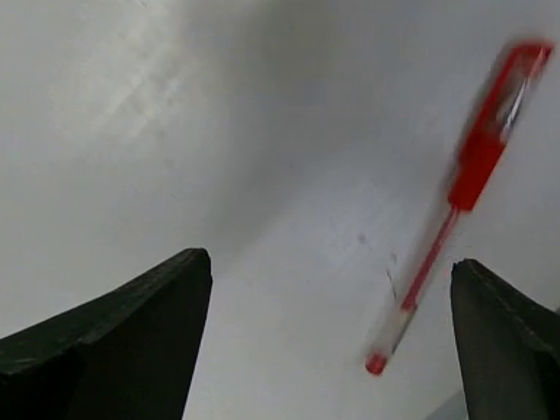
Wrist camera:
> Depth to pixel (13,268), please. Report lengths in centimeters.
22.8
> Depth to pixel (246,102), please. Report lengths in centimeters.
19.7
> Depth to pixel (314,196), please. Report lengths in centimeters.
21.1
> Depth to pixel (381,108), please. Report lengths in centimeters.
19.6
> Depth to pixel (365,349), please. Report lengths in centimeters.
24.3
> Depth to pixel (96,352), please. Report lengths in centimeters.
9.0
